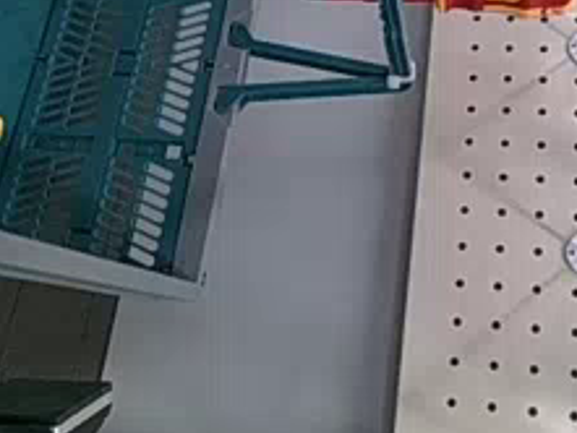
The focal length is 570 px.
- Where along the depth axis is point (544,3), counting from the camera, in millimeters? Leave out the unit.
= 363
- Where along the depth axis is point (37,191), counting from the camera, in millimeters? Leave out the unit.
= 385
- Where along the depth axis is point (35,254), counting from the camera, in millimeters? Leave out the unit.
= 220
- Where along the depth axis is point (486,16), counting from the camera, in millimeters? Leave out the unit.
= 462
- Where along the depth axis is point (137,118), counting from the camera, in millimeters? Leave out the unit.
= 380
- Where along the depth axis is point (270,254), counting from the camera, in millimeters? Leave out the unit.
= 502
